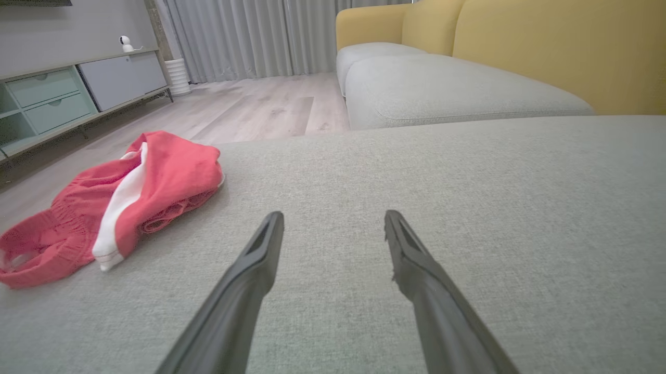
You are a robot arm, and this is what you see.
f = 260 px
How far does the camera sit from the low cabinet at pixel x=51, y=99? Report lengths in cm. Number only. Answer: 140
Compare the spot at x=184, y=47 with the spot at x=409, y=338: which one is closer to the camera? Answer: spot at x=409, y=338
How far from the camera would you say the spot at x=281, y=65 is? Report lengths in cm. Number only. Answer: 337
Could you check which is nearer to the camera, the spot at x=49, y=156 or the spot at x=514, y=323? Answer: spot at x=514, y=323
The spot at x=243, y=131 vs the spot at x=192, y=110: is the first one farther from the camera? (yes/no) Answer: no
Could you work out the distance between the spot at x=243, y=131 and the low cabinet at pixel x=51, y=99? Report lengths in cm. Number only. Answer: 111
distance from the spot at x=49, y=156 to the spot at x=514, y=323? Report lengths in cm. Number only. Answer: 240
